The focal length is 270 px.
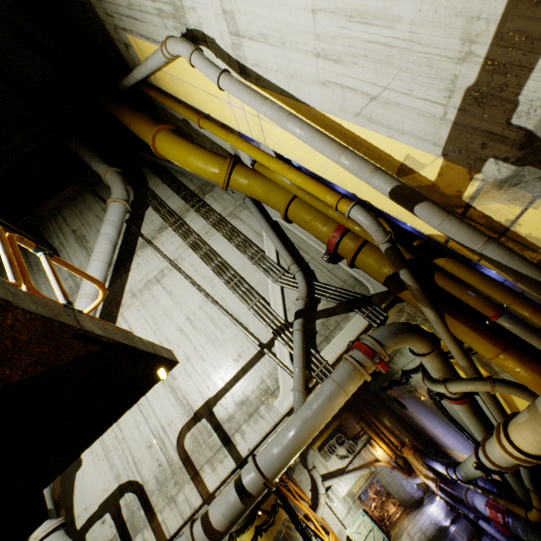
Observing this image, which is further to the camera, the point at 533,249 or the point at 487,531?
the point at 487,531

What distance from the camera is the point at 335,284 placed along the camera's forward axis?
21.6 feet

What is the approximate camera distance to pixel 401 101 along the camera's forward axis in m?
3.00

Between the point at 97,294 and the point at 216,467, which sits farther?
the point at 97,294

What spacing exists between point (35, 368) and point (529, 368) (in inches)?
250

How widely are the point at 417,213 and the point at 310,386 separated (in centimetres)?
406

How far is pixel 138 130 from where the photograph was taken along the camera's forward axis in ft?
26.7

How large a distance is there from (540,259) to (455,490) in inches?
631

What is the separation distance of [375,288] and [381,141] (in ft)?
11.5

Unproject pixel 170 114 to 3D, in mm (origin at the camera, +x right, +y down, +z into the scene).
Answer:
(-3498, -5446, 9445)

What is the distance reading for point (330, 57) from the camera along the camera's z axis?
328 centimetres

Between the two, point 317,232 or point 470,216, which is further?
point 317,232

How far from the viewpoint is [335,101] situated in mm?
3678

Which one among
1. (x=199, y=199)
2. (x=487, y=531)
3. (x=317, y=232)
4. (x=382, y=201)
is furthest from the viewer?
(x=487, y=531)

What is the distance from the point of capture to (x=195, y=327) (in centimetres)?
685

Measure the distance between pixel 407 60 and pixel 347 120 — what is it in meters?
1.11

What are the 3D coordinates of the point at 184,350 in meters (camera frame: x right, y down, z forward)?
(-2.10, 1.96, 6.63)

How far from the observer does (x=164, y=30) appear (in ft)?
18.9

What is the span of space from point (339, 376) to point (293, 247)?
3519 millimetres

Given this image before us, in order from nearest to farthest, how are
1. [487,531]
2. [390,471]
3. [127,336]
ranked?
[127,336] < [487,531] < [390,471]

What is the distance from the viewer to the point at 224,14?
4105mm

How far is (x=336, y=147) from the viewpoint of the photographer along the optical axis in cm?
362

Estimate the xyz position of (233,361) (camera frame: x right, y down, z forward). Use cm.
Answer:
(-85, 210, 624)
